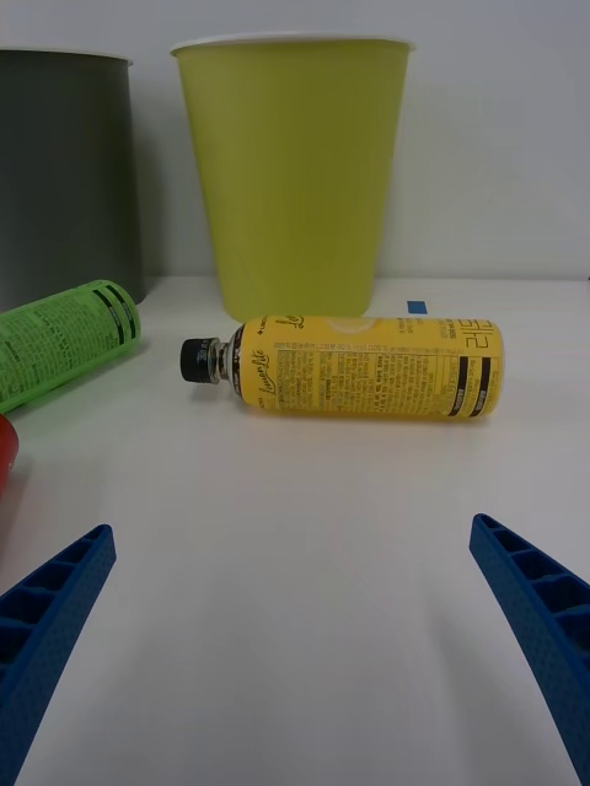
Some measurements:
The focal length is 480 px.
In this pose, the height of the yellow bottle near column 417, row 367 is 6.5 centimeters.
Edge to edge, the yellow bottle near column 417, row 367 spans 6.1 centimeters.
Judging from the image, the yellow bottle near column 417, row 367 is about 20.4 centimeters long.
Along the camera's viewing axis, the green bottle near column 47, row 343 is 33.8 centimeters out.
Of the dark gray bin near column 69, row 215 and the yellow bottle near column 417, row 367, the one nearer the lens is the yellow bottle.
